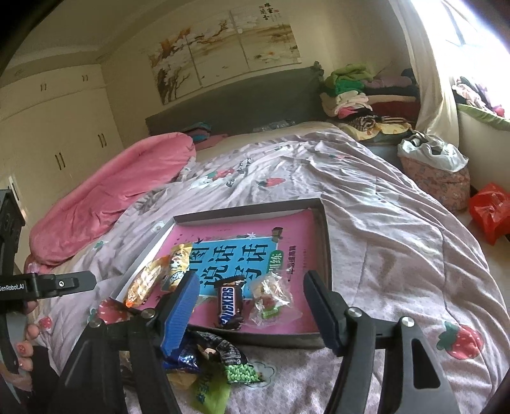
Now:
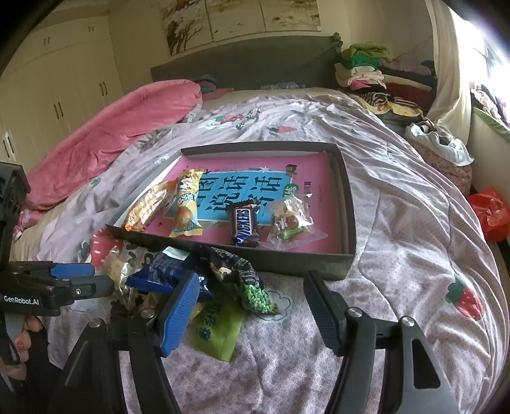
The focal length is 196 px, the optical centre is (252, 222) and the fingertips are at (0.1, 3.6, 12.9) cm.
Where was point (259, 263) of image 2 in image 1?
[242, 340]
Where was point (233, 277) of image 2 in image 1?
[217, 357]
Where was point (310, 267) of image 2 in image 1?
[288, 343]
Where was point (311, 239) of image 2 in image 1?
[287, 319]
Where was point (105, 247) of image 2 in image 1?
[110, 317]
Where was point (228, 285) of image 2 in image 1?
[213, 363]
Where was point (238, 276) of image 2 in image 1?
[220, 358]
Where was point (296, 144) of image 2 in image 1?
[282, 204]
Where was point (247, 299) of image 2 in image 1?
[227, 377]
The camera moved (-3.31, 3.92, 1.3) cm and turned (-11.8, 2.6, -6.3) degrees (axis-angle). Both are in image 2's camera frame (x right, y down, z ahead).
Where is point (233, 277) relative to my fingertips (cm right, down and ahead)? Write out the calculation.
Same point in image 1: (217, 357)
Lens distortion: too large to triangulate
Depth by eye ≈ 14.3 cm
Right of the camera = (x − centre x) × depth / focal length = (233 − 252) × 14.3 / 196 = -1.4 cm
Down from the camera = (y − centre y) × depth / focal length = (277 − 222) × 14.3 / 196 = 4.0 cm
From the fingertips = (right, down, depth) − fingertips = (-1.4, 4.0, 14.3) − (0.1, 3.6, 12.9) = (-1.5, 0.4, 1.4) cm
Would the fingertips close on that exact spot? maybe
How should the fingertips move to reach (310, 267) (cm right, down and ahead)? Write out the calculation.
Same point in image 1: (288, 343)
Lens distortion: large, but it mostly cancels out here
With the camera's turn undone = (288, 343) rotated by (11.8, -2.6, 6.3) degrees = (266, 295)
Shift in x = 266 − 310 = -44 px
Pixels from centre = 266 − 252 = 14 px
Depth = (focal length × move right − pixels from centre × move ahead) / shift = (196 × (-3.31) − 14 × 1.3) / (-44) = (-648.76 − 18.2) / (-44) = -666.96 / (-44) = 15.2 cm
Right of the camera ≈ 4.7 cm
Down from the camera ≈ 3.7 cm
From the fingertips = (right, down, depth) − fingertips = (4.7, 3.7, 15.2) − (0.1, 3.6, 12.9) = (4.6, 0.1, 2.3) cm
Would the fingertips close on that exact spot? no
